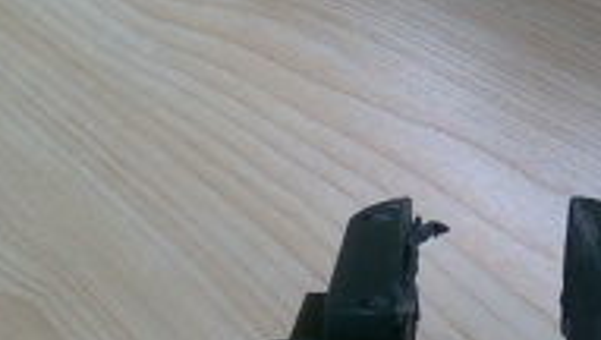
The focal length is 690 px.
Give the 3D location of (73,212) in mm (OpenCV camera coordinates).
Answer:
(-73, 15, 244)

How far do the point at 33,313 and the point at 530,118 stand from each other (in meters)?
0.168

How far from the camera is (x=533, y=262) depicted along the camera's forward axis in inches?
6.17

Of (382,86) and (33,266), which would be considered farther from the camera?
(33,266)

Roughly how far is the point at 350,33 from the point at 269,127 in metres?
0.038

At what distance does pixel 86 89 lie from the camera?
26.4 centimetres

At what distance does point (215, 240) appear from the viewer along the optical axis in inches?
8.22

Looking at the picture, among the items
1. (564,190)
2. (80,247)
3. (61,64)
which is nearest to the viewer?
(564,190)

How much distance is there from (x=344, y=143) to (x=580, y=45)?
7.0cm

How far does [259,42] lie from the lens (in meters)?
0.230

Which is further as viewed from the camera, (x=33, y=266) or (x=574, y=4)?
(x=33, y=266)

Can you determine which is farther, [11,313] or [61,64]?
[61,64]

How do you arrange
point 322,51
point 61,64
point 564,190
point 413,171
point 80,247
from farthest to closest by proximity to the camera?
1. point 61,64
2. point 80,247
3. point 322,51
4. point 413,171
5. point 564,190

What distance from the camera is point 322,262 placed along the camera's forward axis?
187 mm

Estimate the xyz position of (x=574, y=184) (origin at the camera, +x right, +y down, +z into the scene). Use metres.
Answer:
(0.067, 0.003, 0.159)

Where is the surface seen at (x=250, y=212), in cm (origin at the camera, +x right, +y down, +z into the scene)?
(-1.4, 1.3, 20.6)

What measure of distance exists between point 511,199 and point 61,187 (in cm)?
15.7

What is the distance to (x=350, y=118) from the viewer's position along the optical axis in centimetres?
20.0

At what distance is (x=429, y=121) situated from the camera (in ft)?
0.611

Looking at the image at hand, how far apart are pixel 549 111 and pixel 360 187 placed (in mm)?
55

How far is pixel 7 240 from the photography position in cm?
25.5

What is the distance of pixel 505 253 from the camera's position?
0.529 ft

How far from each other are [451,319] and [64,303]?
12.9 cm
